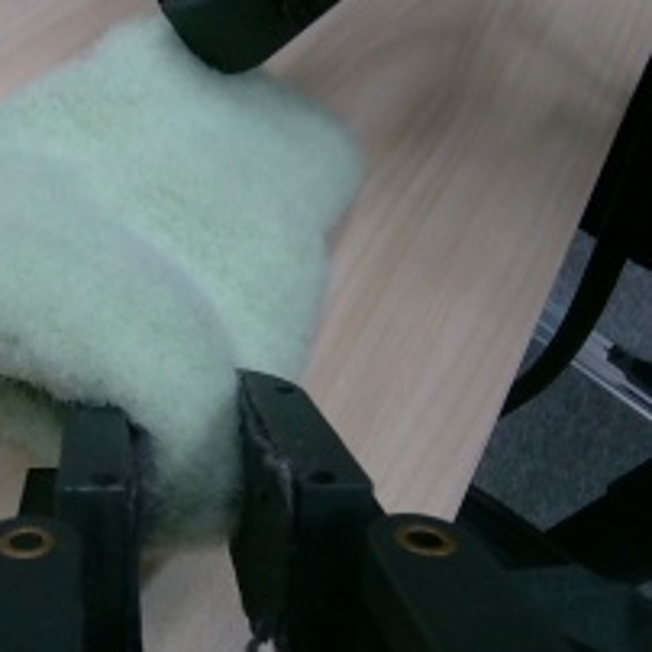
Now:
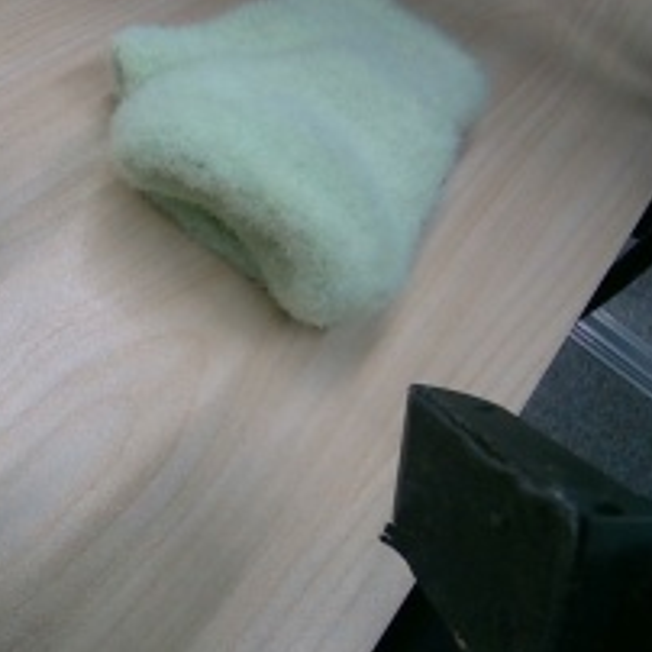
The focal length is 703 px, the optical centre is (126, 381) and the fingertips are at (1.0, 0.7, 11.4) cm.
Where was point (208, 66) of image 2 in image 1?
[8, 173]
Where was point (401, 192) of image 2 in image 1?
[263, 366]
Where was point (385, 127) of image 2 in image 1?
[239, 266]
